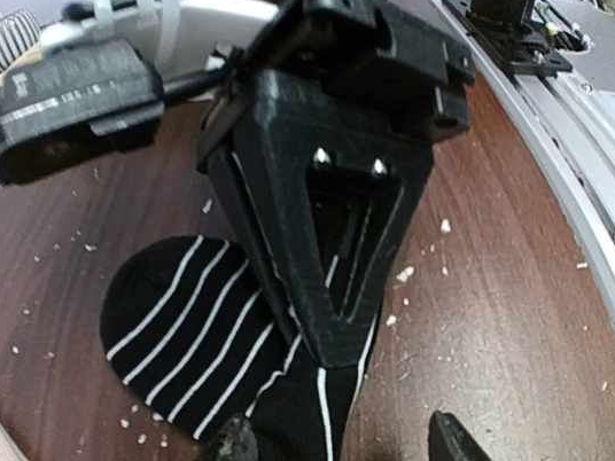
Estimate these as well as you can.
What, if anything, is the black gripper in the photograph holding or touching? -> The gripper is touching a black fabric item with white stripes.
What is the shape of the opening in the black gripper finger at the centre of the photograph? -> Roughly triangular, tapering downward
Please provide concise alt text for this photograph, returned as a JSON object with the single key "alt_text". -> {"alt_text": "A black robotic gripper above a dark fabric item with white stripes on a brown surface scattered with white specks."}
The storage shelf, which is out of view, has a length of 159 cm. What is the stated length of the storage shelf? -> 159 cm
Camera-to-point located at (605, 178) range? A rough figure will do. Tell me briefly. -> It's 18 centimetres away.
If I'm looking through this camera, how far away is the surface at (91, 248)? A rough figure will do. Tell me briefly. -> It's roughly 18 centimetres from the lens.
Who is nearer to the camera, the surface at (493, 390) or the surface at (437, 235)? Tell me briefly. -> The surface at (493, 390) is in front.
